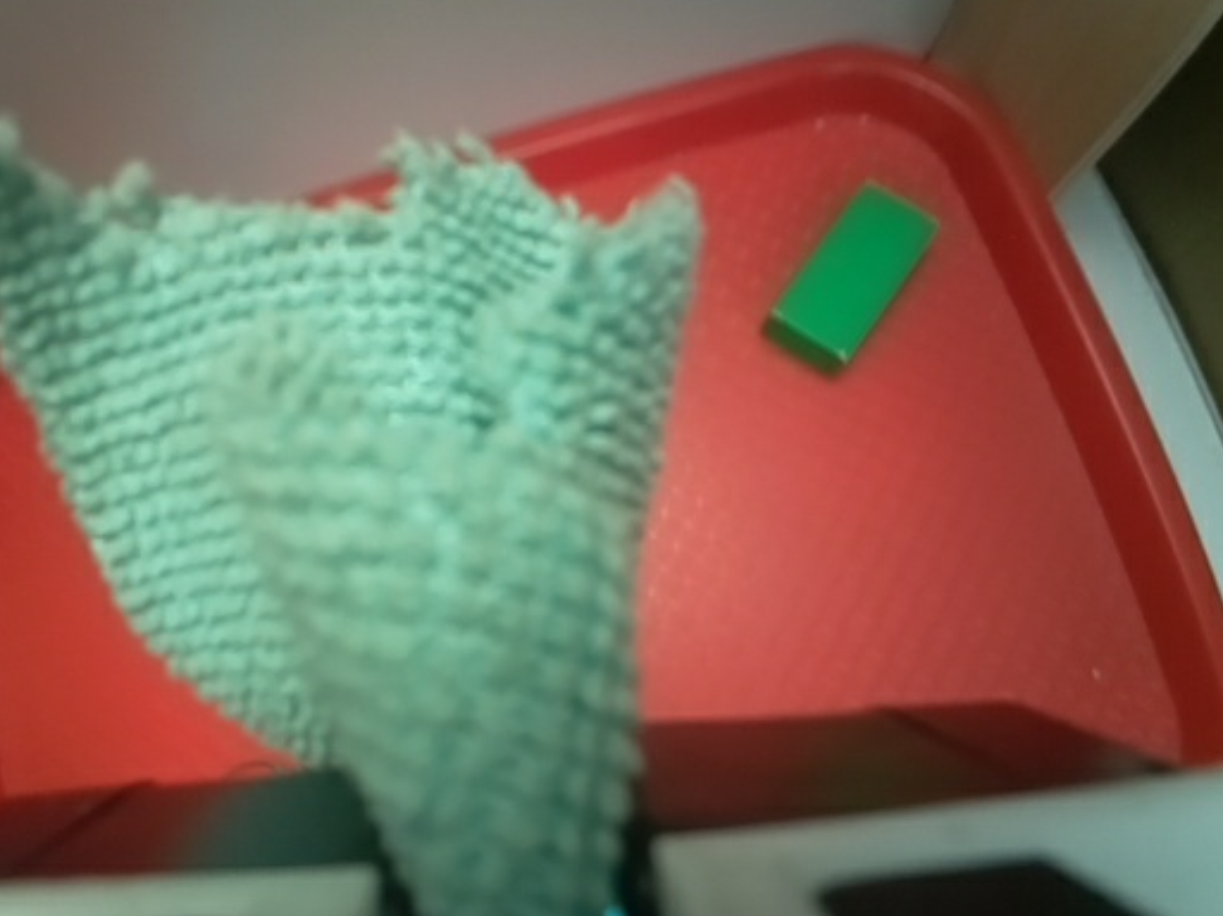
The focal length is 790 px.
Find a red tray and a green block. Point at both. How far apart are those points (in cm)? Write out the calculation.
Red tray: at (938, 525), depth ≈ 25.0 cm
Green block: at (876, 242), depth ≈ 25.7 cm
Difference in the image plane ≈ 9.6 cm
Depth difference = 25.7 - 25.0 = 0.7 cm
Straight-line distance = √(difference in the image plane² + depth difference²) = √(9.6² + 0.7²) = 9.6 cm
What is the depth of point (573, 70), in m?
0.259
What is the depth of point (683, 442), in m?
0.261
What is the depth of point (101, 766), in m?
0.256
